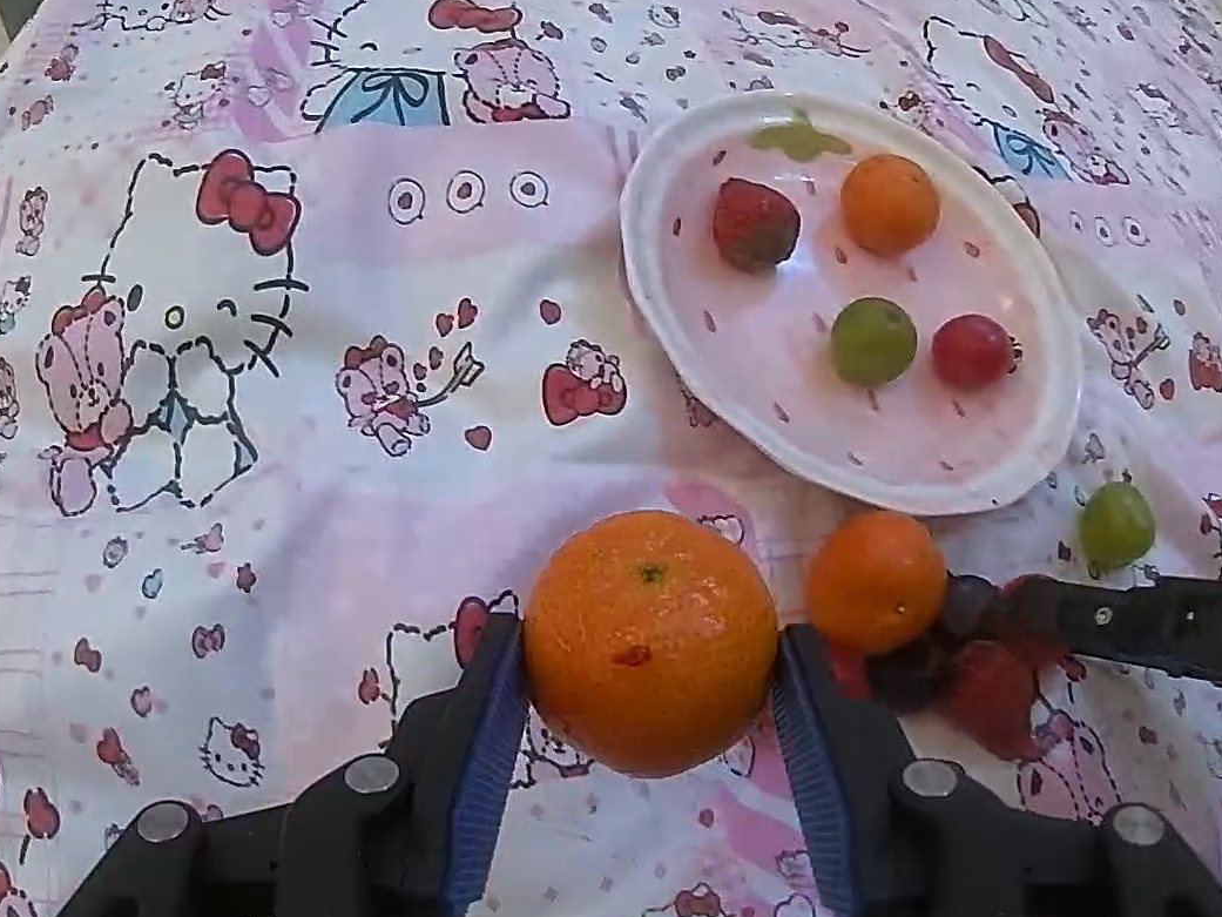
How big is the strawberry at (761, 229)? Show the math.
Actual size ≈ 3.2 cm
Edges: (713, 217), (797, 238)
Apparent size = √((797 - 713)² + (238 - 217)²) = 87 px
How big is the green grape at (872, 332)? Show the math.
Actual size ≈ 3.2 cm
Edges: (867, 298), (880, 385)
Apparent size = √((880 - 867)² + (385 - 298)²) = 88 px
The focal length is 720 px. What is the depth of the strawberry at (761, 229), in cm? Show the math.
Depth = focal length × actual size / apparent size = 720 × 3.2 / 87 = 26.5 cm
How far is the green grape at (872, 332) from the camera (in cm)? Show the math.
Depth = focal length × actual size / apparent size = 720 × 3.2 / 88 = 26.2 cm
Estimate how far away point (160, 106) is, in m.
0.211
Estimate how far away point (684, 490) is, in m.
0.226
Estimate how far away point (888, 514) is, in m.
0.207
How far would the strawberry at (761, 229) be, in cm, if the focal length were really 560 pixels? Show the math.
Depth = focal length × actual size / apparent size = 560 × 3.2 / 87 = 20.6 cm
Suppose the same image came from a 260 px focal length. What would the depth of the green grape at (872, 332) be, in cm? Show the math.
Depth = focal length × actual size / apparent size = 260 × 3.2 / 88 = 9.5 cm
